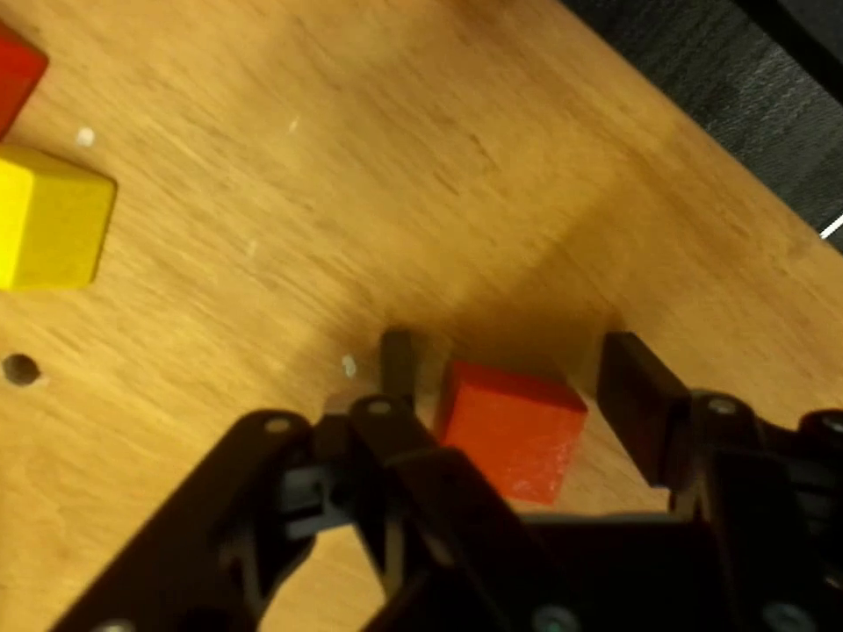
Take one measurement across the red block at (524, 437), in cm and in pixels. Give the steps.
Real size: about 3.2 cm
Edges: (446, 421), (572, 448)
Size in the image = sqrt((572 - 446)^2 + (448 - 421)^2) = 129 px
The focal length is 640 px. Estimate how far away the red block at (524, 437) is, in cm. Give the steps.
Depth = focal length * real size / size in the image = 640 * 3.2 / 129 = 15.9 cm
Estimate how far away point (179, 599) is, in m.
0.08
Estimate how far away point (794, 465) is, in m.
0.12
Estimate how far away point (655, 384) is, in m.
0.14
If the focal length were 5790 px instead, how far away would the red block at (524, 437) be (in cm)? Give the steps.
Depth = focal length * real size / size in the image = 5790 * 3.2 / 129 = 143.6 cm
